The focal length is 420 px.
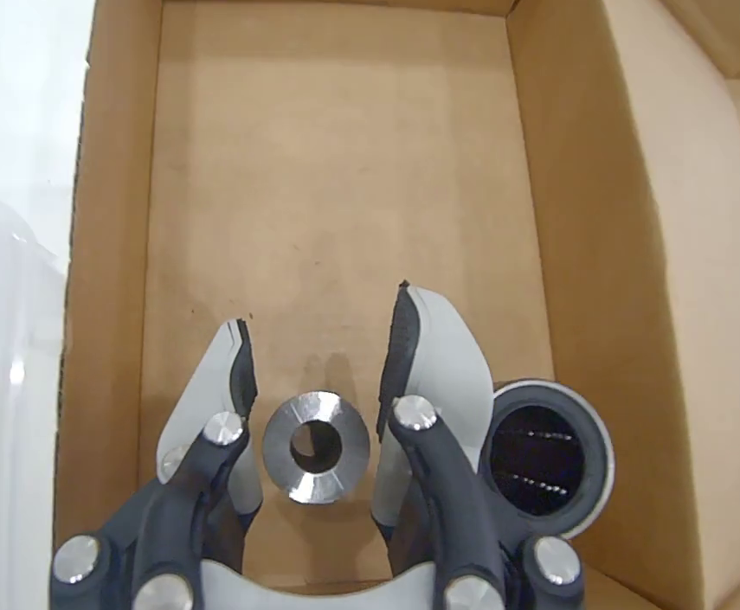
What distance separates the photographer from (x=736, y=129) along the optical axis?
11.35 inches

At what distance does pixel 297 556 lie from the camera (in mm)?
176

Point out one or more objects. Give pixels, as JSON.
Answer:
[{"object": "steel bushing", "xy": [314, 451]}]

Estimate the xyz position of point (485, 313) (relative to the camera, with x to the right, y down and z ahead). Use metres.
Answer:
(0.058, 0.004, 0.215)

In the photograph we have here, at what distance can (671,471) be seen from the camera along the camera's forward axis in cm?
15.2

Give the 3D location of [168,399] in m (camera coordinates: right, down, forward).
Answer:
(-0.093, 0.043, 0.180)

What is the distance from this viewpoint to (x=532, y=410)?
14.1 cm

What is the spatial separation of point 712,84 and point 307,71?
262mm

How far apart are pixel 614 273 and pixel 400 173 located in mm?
113

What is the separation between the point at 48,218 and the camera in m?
0.192

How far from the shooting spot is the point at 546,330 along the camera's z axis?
0.219 meters

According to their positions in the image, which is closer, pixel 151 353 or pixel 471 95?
pixel 151 353

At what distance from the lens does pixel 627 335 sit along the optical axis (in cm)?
17.4

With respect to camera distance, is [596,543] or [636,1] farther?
[636,1]

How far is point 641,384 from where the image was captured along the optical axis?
166 mm

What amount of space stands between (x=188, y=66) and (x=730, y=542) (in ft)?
1.063

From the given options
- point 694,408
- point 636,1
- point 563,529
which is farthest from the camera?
point 636,1

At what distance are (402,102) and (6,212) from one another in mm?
213
